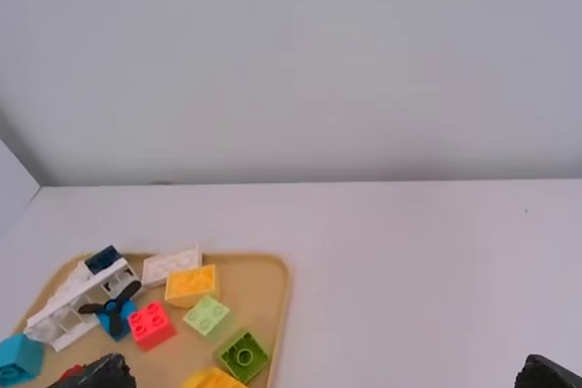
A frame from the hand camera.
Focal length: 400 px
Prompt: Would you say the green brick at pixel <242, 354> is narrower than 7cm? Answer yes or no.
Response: Yes

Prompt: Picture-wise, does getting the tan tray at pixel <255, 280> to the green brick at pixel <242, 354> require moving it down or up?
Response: down

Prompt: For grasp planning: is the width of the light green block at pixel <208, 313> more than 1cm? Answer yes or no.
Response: Yes

